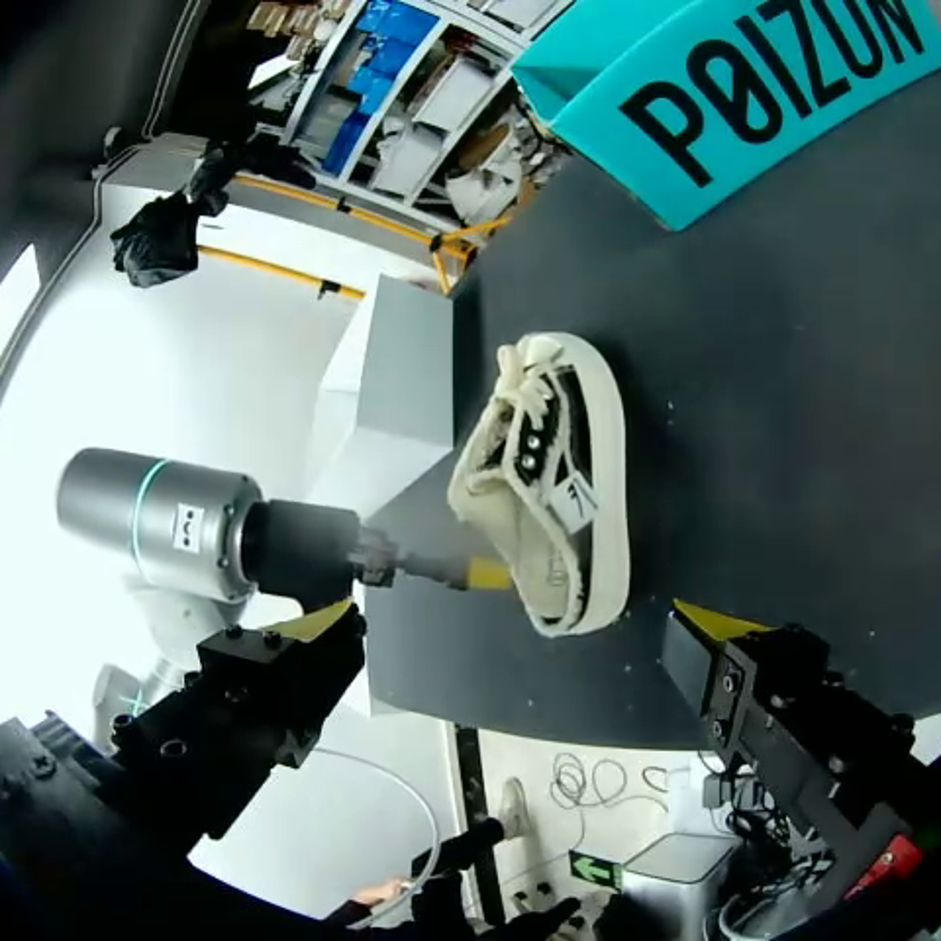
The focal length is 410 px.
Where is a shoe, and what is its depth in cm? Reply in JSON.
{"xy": [542, 469], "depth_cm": 29.0}
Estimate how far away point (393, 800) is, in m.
1.27
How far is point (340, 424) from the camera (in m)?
0.80
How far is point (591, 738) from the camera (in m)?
0.28
